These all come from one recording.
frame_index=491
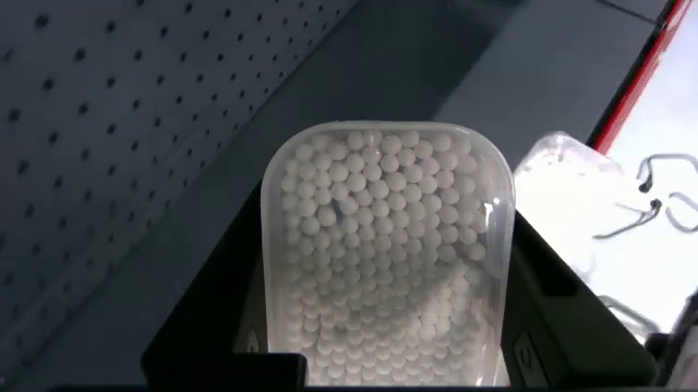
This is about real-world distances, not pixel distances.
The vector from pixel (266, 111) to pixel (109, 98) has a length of 15.8 cm.
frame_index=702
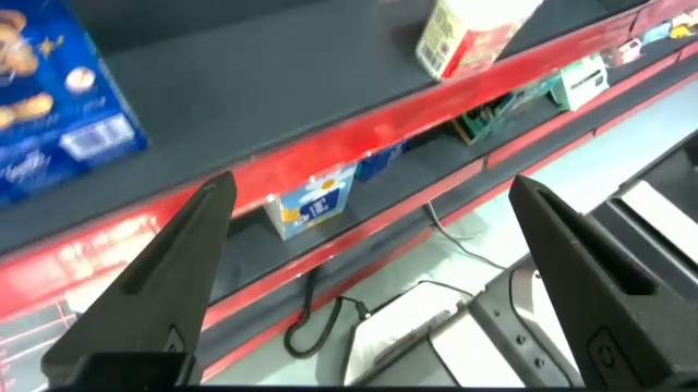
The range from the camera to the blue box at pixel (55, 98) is 22.4 cm.
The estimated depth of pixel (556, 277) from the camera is 10.0 cm.
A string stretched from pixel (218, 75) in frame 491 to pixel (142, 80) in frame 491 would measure 6.8 cm.
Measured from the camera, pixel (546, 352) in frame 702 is 35.9 cm away.
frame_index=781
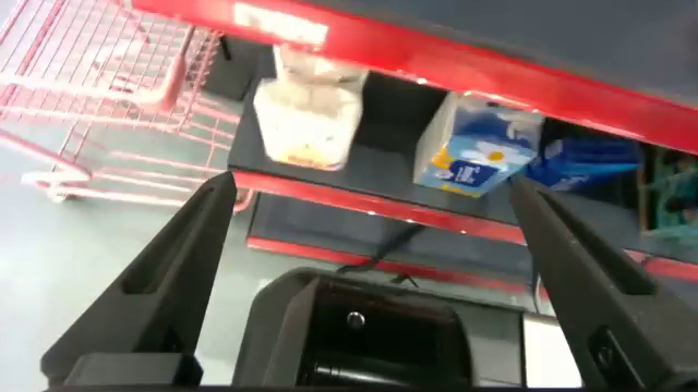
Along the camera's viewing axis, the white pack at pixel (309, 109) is 54.5 cm out.
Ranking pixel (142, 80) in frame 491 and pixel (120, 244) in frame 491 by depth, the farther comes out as pixel (120, 244) in frame 491.
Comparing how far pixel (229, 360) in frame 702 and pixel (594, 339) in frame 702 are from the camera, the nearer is pixel (594, 339) in frame 702.
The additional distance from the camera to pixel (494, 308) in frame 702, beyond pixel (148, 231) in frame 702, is 12.0 cm.
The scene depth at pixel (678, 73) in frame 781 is 31.0 cm.
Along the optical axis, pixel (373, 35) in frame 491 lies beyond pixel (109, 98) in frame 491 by 16.1 cm.
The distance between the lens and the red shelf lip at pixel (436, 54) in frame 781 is 28.5 cm.
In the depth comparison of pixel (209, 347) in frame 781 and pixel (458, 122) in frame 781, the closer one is pixel (458, 122) in frame 781.
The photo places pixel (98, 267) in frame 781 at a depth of 106.8 cm.
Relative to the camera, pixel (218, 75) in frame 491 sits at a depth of 31.1 cm.
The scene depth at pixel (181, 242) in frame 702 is 9.0 cm.
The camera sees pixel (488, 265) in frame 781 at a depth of 114.1 cm.
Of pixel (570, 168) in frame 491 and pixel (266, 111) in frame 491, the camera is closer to pixel (570, 168) in frame 491.
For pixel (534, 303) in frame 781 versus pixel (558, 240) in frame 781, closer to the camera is pixel (558, 240) in frame 781.
